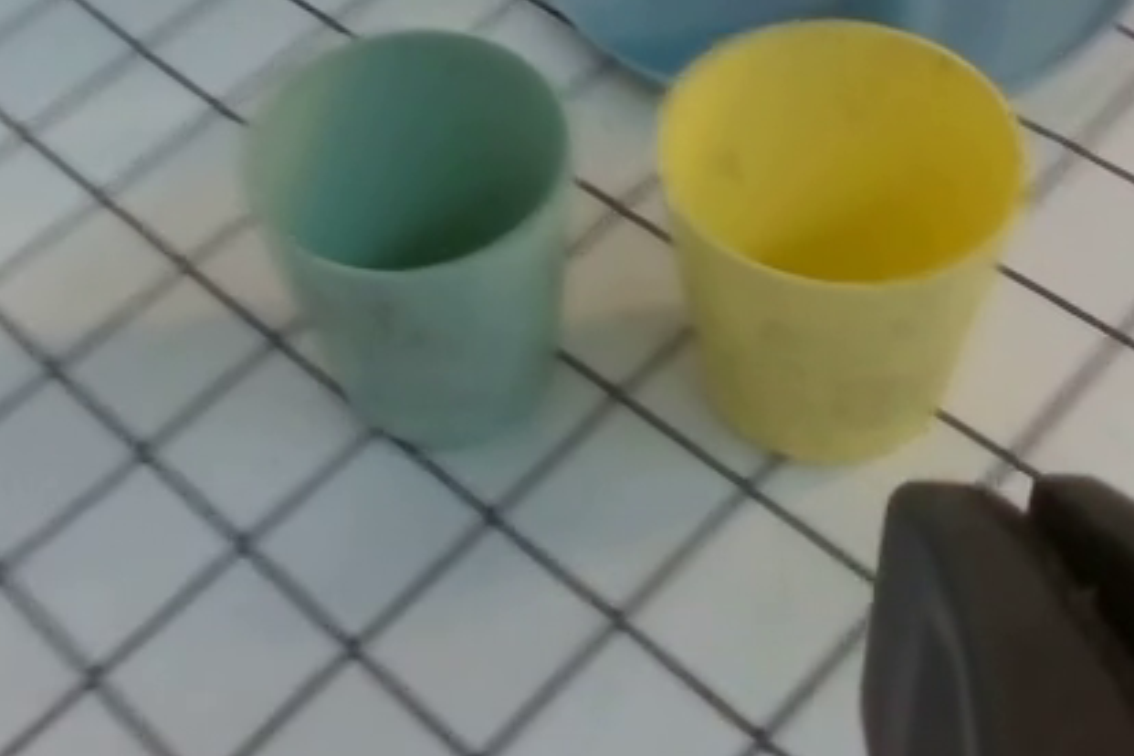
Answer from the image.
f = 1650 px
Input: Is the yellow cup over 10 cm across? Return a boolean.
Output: false
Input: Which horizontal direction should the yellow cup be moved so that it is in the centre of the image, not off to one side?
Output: left
